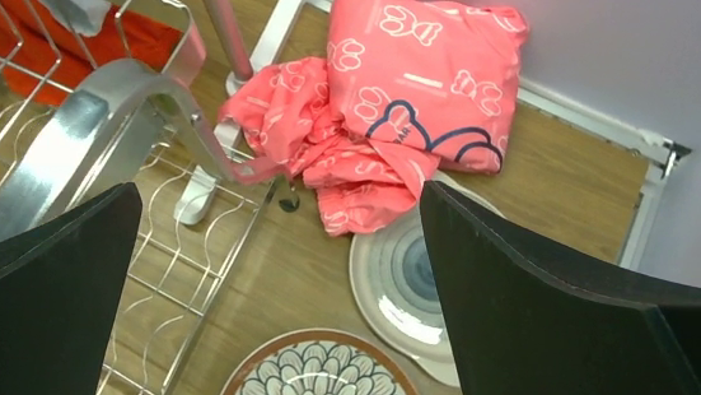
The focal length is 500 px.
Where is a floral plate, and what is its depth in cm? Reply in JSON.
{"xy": [314, 379], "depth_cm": 49.8}
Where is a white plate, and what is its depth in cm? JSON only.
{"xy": [391, 274], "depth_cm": 53.6}
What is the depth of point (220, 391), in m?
0.51
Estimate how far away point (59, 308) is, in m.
0.10
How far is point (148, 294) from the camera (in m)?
0.55
